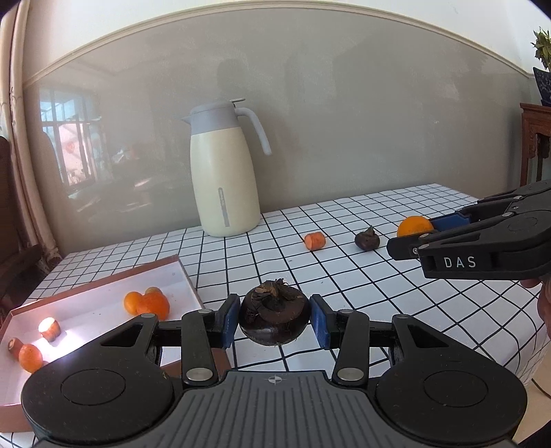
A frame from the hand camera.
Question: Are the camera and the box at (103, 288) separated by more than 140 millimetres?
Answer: Yes

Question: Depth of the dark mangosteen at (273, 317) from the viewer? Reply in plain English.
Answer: It's 135 millimetres away.

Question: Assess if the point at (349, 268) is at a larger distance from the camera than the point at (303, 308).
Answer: Yes

